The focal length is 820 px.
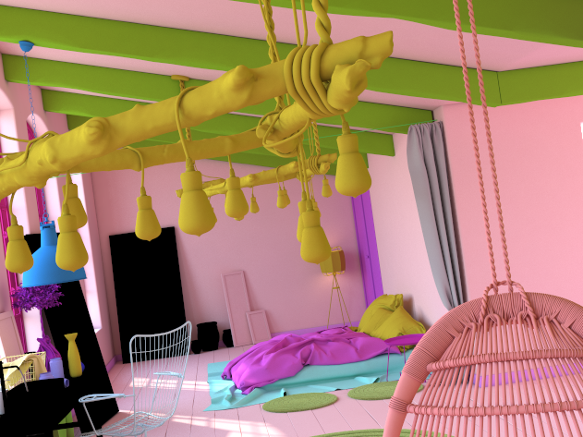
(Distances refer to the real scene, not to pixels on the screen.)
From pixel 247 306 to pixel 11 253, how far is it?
11425 millimetres

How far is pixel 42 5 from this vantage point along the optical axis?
21.0ft

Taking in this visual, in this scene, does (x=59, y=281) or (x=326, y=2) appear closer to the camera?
(x=326, y=2)

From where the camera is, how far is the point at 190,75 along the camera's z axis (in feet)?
27.9

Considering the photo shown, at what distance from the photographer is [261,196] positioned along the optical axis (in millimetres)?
14430

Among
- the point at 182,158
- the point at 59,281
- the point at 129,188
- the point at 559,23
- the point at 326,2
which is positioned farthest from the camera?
the point at 129,188

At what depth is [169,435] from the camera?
807cm

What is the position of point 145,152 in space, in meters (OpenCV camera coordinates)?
(-0.58, -0.26, 3.20)

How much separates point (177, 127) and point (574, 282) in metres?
7.29

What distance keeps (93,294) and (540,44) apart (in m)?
8.99

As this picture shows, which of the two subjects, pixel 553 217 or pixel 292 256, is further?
pixel 292 256

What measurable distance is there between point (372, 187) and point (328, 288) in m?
2.61

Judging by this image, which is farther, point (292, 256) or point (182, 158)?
point (292, 256)

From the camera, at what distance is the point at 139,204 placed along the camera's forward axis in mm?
3168

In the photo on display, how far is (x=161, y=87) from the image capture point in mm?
8646

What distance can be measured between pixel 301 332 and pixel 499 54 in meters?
8.76

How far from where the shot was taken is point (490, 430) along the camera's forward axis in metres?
2.09

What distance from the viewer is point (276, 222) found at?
14.4 metres

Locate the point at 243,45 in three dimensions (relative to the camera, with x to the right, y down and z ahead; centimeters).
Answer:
(-40, -142, 671)

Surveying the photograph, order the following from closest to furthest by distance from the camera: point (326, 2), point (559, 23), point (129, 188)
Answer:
1. point (326, 2)
2. point (559, 23)
3. point (129, 188)

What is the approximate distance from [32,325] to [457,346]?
287 inches

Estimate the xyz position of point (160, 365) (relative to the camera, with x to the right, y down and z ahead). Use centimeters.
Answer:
(-210, 235, 1298)

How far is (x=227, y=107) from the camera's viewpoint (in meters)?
2.18
